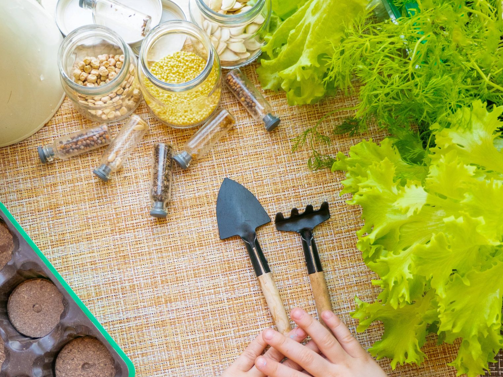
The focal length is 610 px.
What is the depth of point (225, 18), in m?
0.408
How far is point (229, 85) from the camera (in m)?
0.448
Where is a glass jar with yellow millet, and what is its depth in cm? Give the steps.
Location: (180, 74)
Endpoints: (171, 21), (188, 127)
Size in the image = √((188 - 171)² + (127 - 21)²) = 107 px
Real size ≈ 7.4 cm
Distance from the camera = focal length · real size / size in the image = 610 · 7.4 / 107 = 42.2 cm
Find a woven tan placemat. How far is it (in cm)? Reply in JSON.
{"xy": [174, 257], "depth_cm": 44.1}
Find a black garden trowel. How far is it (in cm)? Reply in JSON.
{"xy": [246, 225], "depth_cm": 43.4}
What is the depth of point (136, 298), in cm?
43.9
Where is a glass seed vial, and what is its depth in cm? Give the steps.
Location: (161, 180)
Endpoints: (159, 217), (163, 142)
Size in the image = √((163 - 159)² + (217 - 142)²) = 75 px
Real size ≈ 5.4 cm
Distance from the camera = focal length · real size / size in the image = 610 · 5.4 / 75 = 43.9 cm
